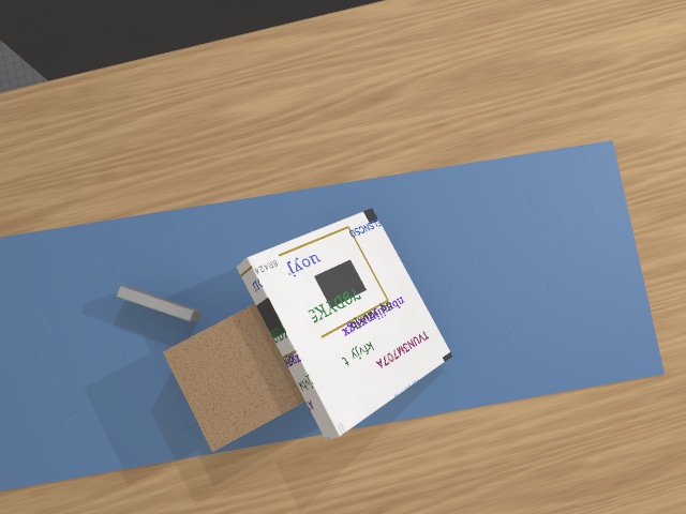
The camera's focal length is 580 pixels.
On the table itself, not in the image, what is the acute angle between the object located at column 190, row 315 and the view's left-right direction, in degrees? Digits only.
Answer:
19
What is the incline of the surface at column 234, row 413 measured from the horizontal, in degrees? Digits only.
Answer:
0
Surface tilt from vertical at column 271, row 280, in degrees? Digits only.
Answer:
56
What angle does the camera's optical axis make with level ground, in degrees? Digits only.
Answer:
84
